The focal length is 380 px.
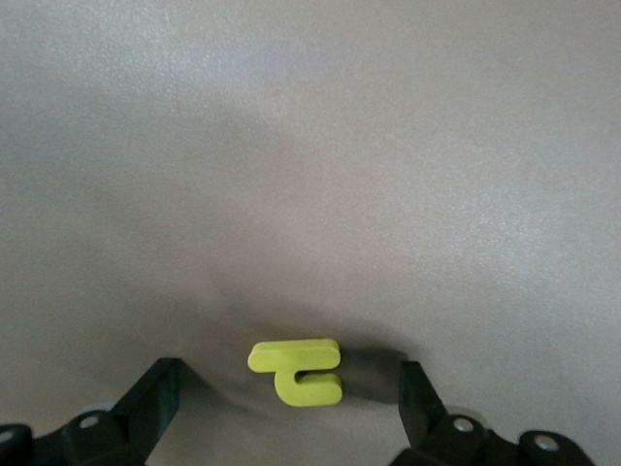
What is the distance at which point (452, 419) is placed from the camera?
0.11 metres

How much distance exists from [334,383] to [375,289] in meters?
0.04

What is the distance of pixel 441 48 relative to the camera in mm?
129

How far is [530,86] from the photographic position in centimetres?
13.2

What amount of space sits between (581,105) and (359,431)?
14.7 cm

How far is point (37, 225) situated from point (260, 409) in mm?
107

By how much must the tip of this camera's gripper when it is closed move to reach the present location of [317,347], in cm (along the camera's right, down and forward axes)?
(1.2, -2.2, -2.8)

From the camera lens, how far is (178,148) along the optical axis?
5.20 inches

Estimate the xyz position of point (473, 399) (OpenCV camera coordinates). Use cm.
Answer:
(6.4, 6.4, 14.8)

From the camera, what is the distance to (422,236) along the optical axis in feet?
0.45

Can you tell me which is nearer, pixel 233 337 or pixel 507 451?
pixel 507 451

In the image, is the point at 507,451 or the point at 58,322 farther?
the point at 58,322

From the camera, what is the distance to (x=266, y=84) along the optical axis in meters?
0.13

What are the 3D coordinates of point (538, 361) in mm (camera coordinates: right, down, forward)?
(88, 49, 146)

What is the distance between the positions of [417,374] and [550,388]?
0.06 meters

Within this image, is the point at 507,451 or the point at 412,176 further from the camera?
the point at 412,176

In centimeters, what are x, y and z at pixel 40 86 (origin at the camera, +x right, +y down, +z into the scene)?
(-9.4, -5.2, 12.8)

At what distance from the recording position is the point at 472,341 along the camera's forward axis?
5.69 inches

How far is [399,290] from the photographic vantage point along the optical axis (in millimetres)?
141

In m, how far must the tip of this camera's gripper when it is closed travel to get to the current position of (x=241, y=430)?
0.03

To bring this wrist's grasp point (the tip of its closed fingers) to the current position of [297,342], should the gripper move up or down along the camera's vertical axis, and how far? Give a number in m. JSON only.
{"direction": "up", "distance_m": 0.023}

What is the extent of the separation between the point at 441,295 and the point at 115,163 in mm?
128

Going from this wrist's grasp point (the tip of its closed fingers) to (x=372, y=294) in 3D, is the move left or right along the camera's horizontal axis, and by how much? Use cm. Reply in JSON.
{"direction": "right", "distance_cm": 3.2}

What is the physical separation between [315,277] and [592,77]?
0.12m

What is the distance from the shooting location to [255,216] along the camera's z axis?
13.6cm
